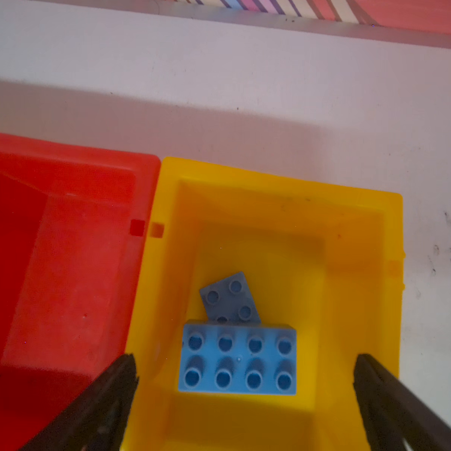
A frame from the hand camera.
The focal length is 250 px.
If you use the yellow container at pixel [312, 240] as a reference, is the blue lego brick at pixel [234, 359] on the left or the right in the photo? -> left
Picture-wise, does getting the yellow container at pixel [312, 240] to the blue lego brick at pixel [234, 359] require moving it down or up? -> down
